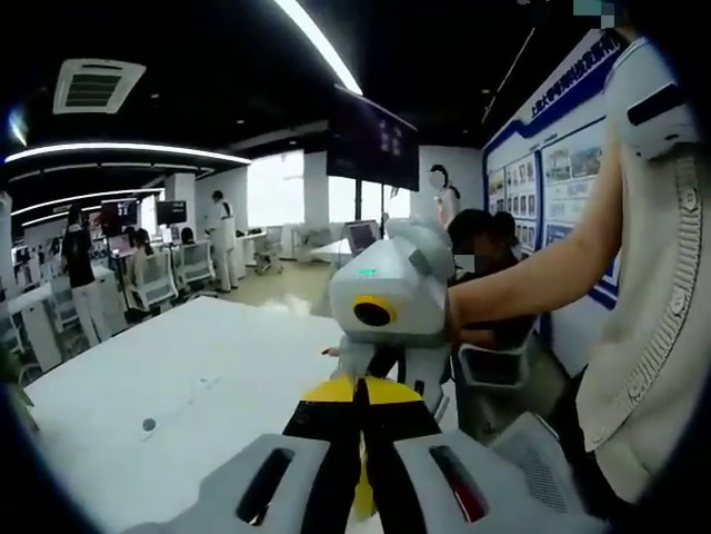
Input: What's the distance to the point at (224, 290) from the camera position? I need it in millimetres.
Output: Maybe 3314 mm.
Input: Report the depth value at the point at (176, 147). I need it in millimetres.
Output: Maybe 2842 mm.
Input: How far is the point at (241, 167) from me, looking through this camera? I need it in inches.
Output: I'd say 202.5 in.
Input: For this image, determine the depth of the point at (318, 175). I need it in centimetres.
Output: It's roughly 490.5 cm from the lens.
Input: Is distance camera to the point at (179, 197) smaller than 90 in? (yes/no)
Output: no
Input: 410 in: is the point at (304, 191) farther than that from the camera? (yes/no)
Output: no
